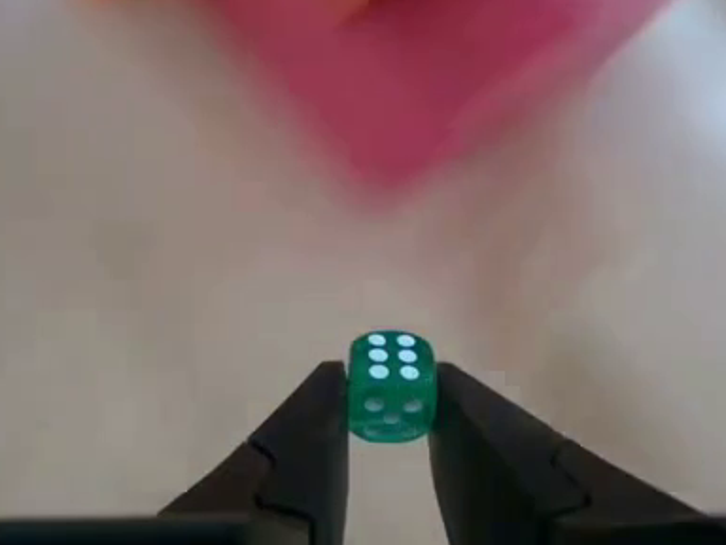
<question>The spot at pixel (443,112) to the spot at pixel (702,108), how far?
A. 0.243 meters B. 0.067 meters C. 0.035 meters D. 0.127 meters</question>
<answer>D. 0.127 meters</answer>
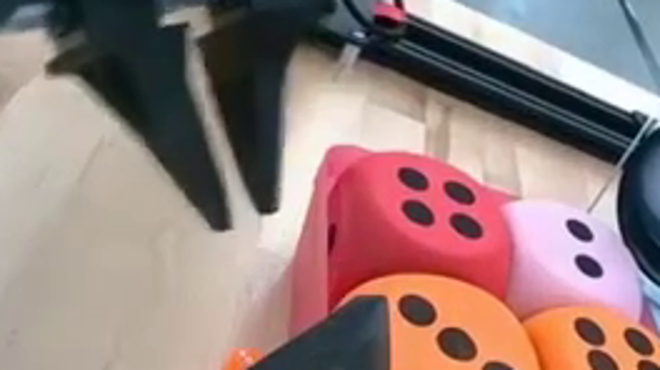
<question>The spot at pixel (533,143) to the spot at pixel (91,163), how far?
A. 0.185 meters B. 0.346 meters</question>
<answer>B. 0.346 meters</answer>
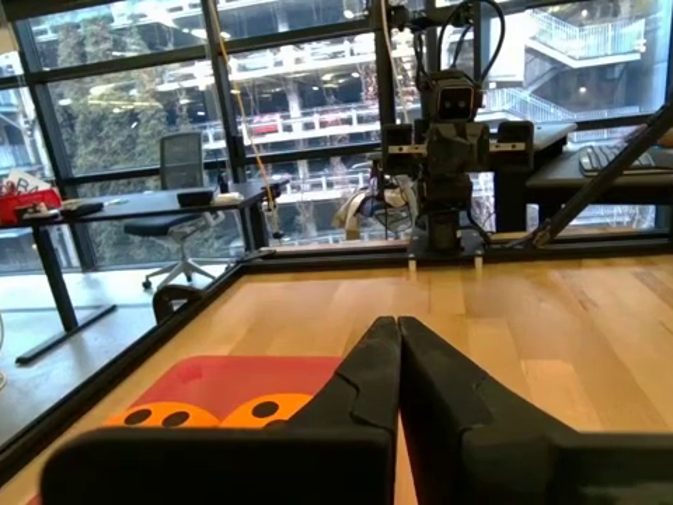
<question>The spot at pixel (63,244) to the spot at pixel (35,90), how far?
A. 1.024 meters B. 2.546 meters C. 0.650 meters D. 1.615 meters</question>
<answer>A. 1.024 meters</answer>
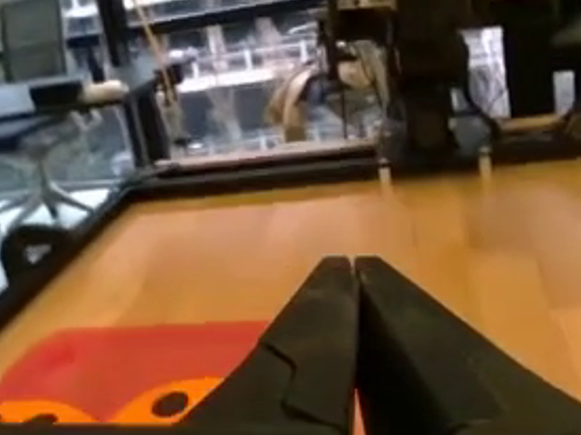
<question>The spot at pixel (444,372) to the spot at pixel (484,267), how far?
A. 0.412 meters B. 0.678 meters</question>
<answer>A. 0.412 meters</answer>
